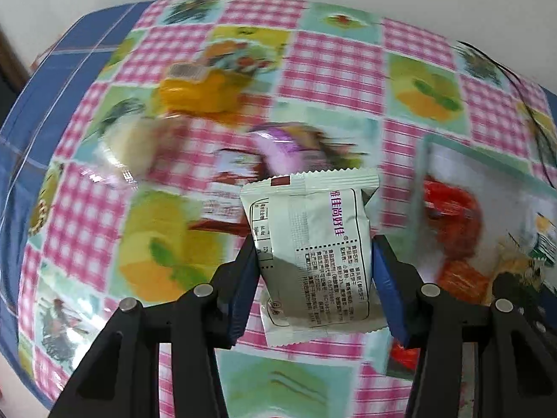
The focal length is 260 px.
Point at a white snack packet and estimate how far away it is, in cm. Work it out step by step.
Location: (315, 247)
Endpoints: (257, 252), (371, 250)
Span in pixels = sqrt((371 - 257)^2 + (252 - 250)^2) = 114 px
Actual span ≈ 4.9 cm
Depth = focal length * actual span / span in pixels = 260 * 4.9 / 114 = 11.2 cm
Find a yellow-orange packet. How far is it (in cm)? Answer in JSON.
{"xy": [196, 91], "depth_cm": 22.6}
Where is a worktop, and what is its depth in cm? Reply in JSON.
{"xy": [336, 69], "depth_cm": 29.9}
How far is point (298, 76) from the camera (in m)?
0.289
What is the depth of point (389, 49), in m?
0.327
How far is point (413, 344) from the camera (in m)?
0.063
